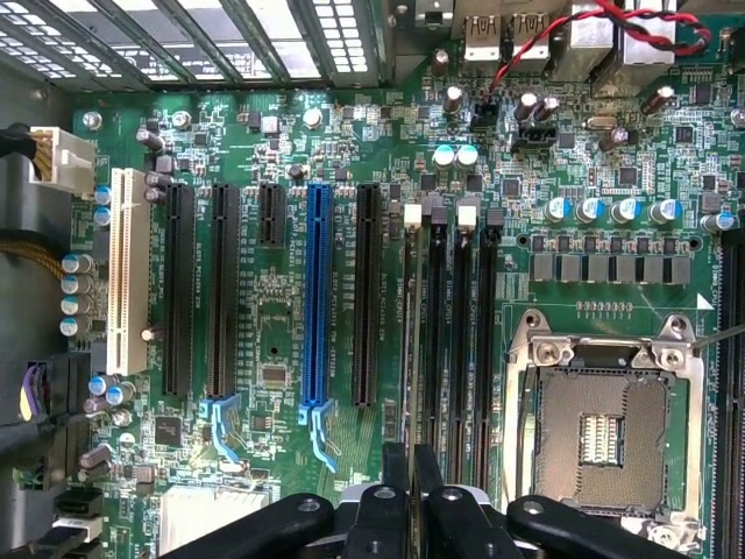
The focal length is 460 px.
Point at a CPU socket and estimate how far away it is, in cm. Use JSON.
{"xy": [607, 432], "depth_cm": 18.3}
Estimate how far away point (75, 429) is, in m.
0.20
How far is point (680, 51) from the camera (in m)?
0.17
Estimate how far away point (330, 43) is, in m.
0.16
